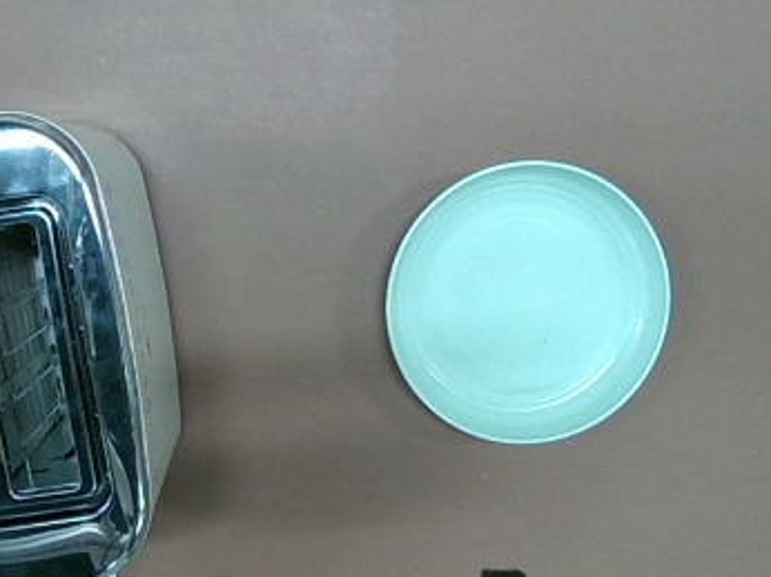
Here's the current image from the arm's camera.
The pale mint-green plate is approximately 198 millimeters in width.
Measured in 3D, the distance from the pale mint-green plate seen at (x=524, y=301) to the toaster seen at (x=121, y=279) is 307 millimeters.
